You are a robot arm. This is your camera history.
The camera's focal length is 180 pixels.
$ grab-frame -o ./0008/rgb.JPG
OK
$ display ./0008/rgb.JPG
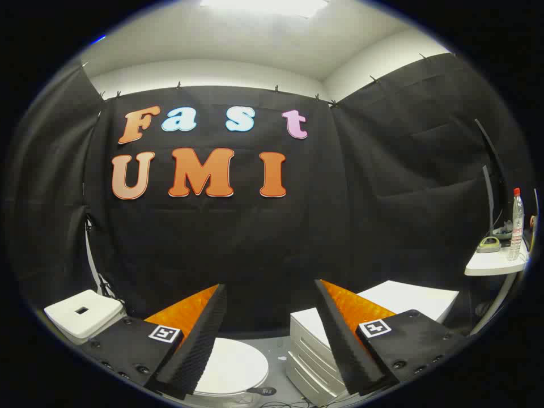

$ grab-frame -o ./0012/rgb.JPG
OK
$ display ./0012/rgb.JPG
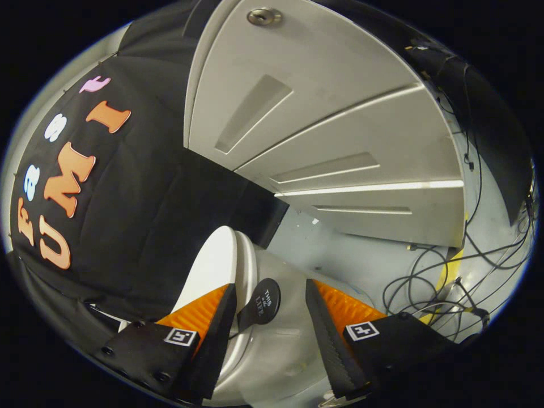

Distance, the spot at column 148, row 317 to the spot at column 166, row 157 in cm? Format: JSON {"estimate_cm": 159.5}
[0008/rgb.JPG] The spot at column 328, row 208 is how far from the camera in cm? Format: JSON {"estimate_cm": 119.7}
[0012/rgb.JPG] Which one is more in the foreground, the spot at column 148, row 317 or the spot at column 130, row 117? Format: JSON {"estimate": "spot at column 130, row 117"}
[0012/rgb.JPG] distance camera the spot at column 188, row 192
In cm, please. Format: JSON {"estimate_cm": 99.5}
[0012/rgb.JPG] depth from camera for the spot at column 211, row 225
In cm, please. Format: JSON {"estimate_cm": 112.8}
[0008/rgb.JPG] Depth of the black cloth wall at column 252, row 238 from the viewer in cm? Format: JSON {"estimate_cm": 107.1}
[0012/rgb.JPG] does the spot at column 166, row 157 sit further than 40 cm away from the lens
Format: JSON {"estimate": true}
